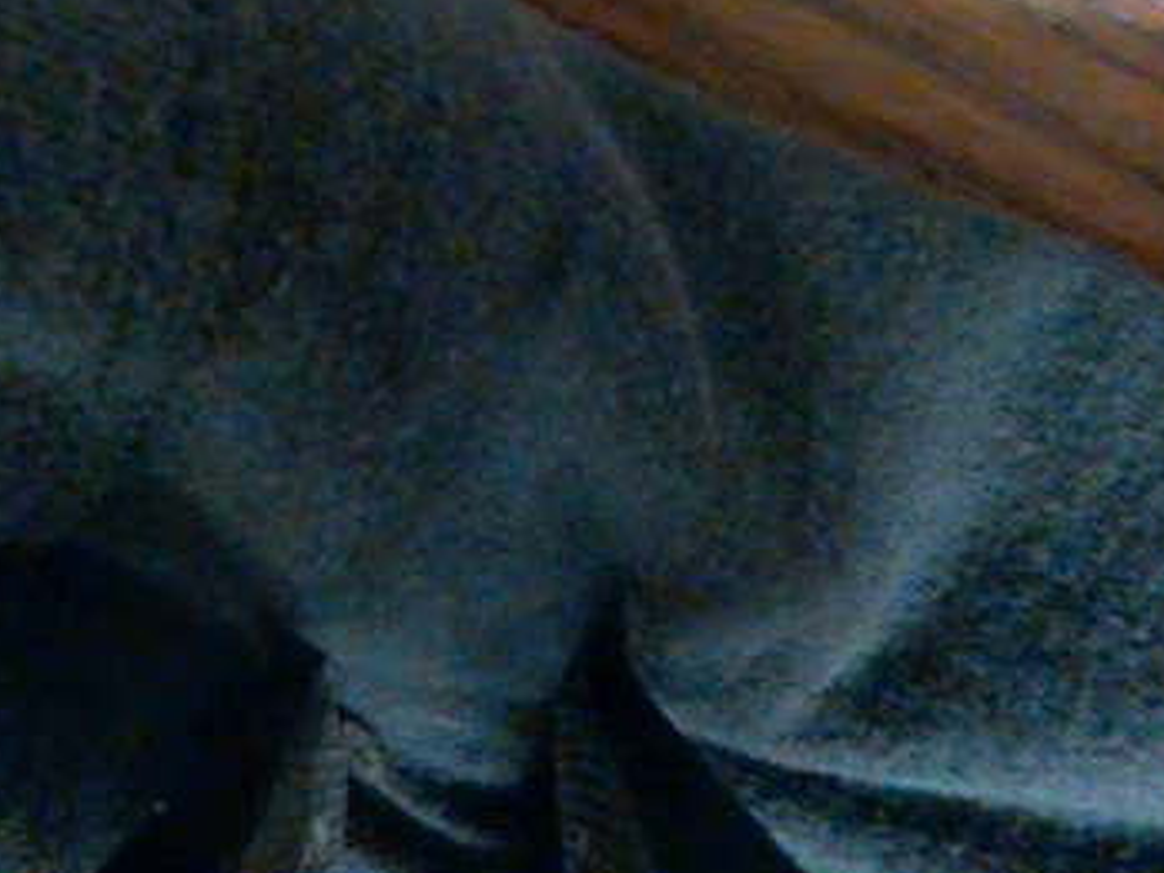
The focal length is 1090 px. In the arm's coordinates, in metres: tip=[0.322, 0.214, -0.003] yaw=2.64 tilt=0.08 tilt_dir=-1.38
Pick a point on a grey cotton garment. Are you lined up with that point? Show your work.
Grey cotton garment: pixel (212, 456)
Spot straight below the gripper: (442, 716)
Gap right in the picture ≈ -0.019 m
Gap up in the picture ≈ 0.024 m
Picture right, in the arm's axes = (cos(yaw), sin(yaw)) = (cos(2.64), sin(2.64)) = (-0.877, 0.481)
Picture up, in the arm's axes = (-sin(yaw), cos(yaw)) = (-0.481, -0.877)
Move = gap right * picture right + gap up * picture up = -0.019 * (-0.877, 0.481) + 0.024 * (-0.481, -0.877) = (0.005, -0.030) m
Goal = tip + move = (0.322, 0.214) + (0.005, -0.030) = (0.327, 0.184) m
Distance to move = sqrt(0.005^2 + (-0.030)^2) = 0.030 m
Lined up (within 0.02 m)? 0.030 >= 0.02, so no
